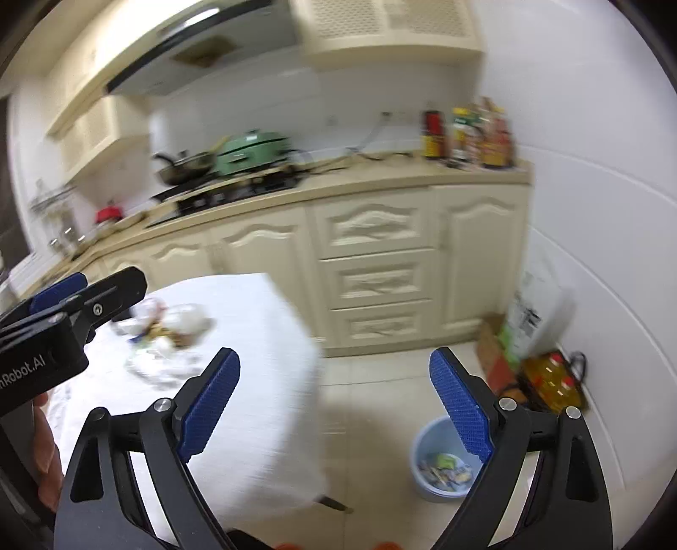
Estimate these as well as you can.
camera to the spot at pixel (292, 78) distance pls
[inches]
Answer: About 39.6in.
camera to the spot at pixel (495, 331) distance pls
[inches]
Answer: About 35.4in.
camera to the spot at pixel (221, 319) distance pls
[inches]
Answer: About 15.3in.
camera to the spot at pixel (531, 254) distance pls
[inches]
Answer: About 29.6in.
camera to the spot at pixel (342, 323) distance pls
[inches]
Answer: About 40.9in.
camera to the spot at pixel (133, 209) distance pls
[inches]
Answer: About 54.8in.
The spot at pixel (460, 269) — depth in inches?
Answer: It's about 34.4in away.
